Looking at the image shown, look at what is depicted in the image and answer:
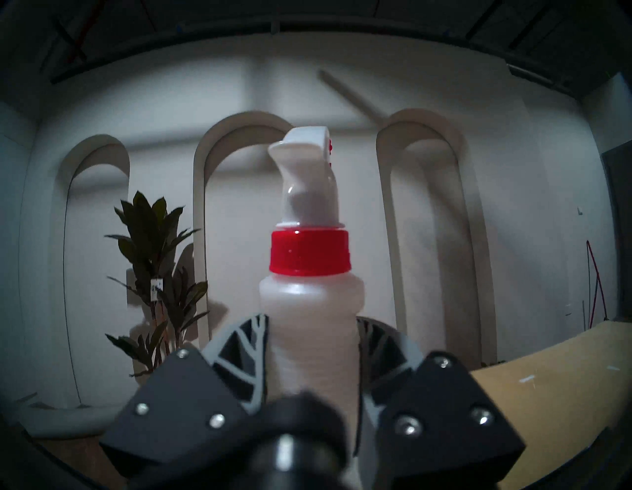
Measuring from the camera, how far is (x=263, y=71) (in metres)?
1.718

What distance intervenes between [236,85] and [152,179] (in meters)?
0.928

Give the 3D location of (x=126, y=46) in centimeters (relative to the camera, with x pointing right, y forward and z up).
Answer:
(-165.1, 159.4, 175.0)

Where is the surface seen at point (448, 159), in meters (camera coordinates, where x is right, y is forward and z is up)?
(1.151, 1.933, 0.722)

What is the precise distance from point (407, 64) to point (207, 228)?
83.37 inches

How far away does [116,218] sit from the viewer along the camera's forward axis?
66.36 inches

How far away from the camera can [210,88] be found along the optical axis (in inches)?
65.87

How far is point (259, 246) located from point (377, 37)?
6.777 feet

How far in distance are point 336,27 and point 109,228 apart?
2505mm

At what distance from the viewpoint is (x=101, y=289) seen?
1617 millimetres

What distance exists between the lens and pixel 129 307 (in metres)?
1.459

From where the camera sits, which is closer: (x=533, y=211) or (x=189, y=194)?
(x=189, y=194)

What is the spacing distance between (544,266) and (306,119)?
7.302ft

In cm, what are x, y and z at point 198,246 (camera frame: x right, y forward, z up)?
(-78.3, 160.8, -1.1)

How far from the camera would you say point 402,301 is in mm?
1768

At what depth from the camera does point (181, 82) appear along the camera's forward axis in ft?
5.465

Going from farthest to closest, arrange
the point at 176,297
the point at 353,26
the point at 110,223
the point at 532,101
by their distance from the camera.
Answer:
the point at 532,101, the point at 353,26, the point at 110,223, the point at 176,297

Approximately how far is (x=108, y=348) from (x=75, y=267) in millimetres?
705

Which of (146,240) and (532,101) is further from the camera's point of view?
(532,101)

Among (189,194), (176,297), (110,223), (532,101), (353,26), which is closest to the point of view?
(176,297)

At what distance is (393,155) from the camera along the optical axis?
1904 mm

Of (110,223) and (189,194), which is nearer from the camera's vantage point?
(189,194)

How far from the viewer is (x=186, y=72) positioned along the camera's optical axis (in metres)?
1.680
